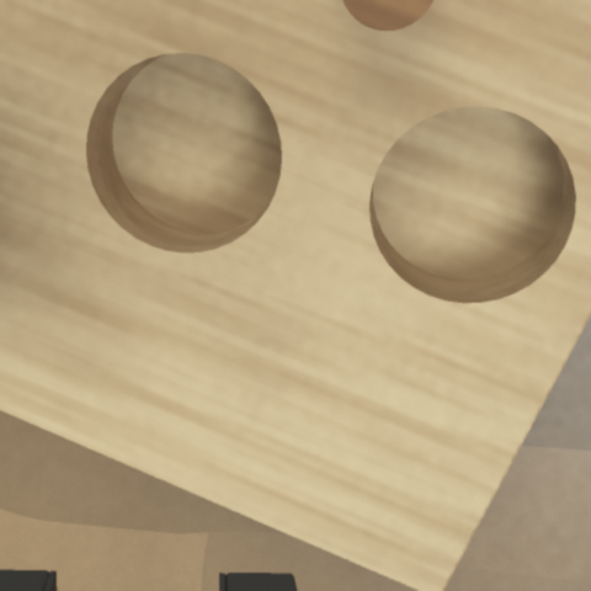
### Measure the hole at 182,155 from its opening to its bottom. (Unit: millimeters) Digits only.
16

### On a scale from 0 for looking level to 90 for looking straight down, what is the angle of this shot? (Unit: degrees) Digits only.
72

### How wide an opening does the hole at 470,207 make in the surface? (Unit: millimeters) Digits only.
32

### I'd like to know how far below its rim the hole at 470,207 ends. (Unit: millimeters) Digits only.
14

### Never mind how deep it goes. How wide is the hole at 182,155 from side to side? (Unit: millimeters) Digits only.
33

